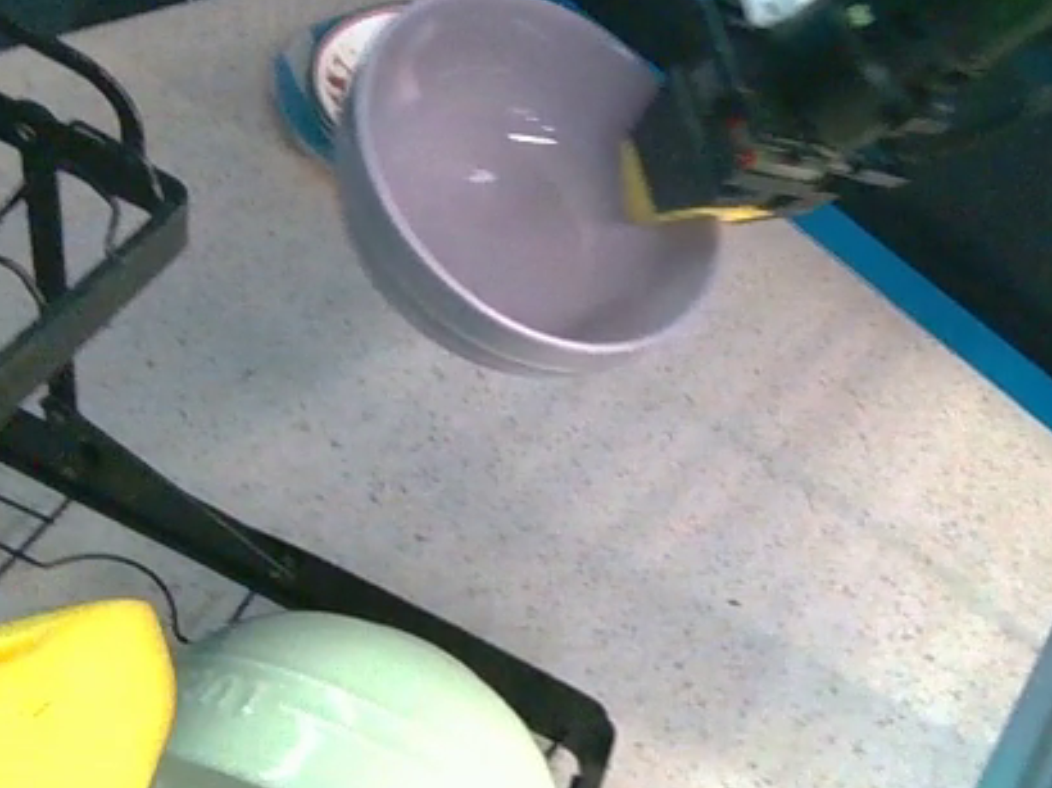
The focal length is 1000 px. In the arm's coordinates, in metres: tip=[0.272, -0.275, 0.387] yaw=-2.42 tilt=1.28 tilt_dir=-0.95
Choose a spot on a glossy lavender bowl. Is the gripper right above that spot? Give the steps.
Glossy lavender bowl: pixel (491, 106)
Spot straight below the gripper: below the picture
Offset right in the picture ~ -0.021 m
Offset up in the picture ~ 0.303 m
Picture right, in the arm's axes = (cos(yaw), sin(yaw)) = (cos(-2.42), sin(-2.42)) = (-0.751, -0.661)
Picture up, in the arm's axes = (-sin(yaw), cos(yaw)) = (0.661, -0.751)
Move = offset right * picture right + offset up * picture up = -0.021 * (-0.751, -0.661) + 0.303 * (0.661, -0.751) = (0.216, -0.214) m
Target = tip + move = (0.272, -0.275) + (0.216, -0.214) = (0.488, -0.489) m
Distance to move = sqrt(0.216**2 + (-0.214)**2) = 0.304 m
Lined up (within 0.02 m)? 0.304 >= 0.02, so no
